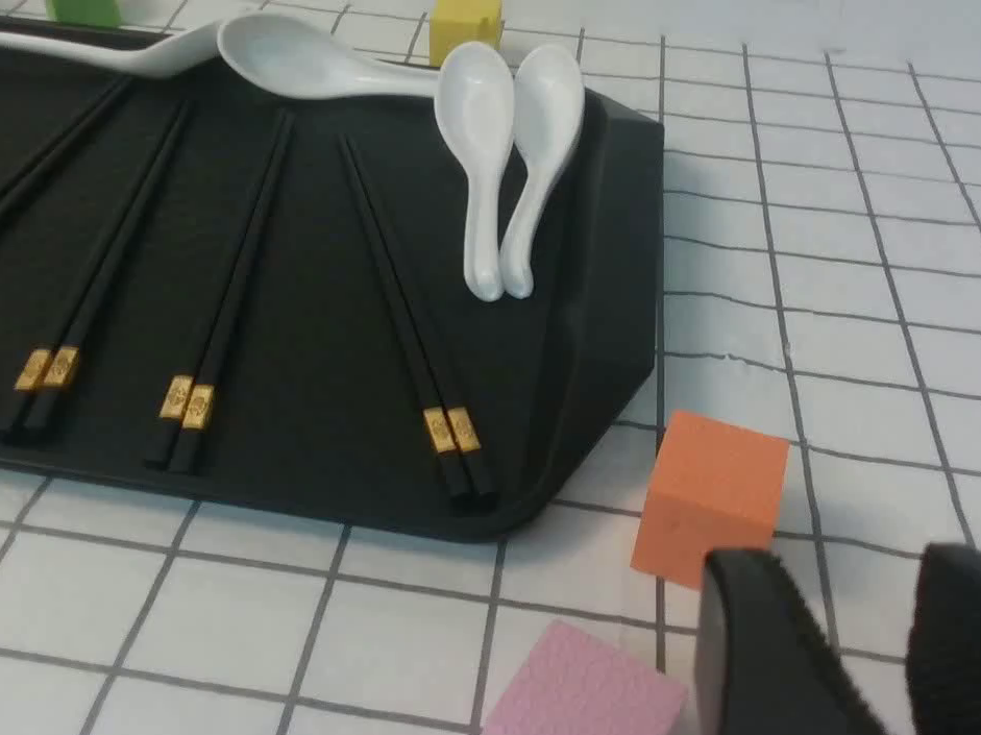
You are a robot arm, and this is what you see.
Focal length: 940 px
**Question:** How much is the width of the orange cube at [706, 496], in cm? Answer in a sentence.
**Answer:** The real-world width of the orange cube at [706, 496] is close to 4 centimetres.

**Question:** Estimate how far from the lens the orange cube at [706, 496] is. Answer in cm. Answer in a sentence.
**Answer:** The distance from the camera to the orange cube at [706, 496] is 26 centimetres.

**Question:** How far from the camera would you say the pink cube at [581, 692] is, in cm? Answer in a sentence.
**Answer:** Along the camera's viewing axis, the pink cube at [581, 692] is 24 centimetres out.

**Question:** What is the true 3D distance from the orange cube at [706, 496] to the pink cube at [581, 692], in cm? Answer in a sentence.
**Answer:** The 3D distance between the orange cube at [706, 496] and the pink cube at [581, 692] comes to 7 centimetres.

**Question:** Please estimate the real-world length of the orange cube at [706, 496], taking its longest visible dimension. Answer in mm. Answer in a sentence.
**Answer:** A ruler laid along the orange cube at [706, 496] would read about 49 millimetres.

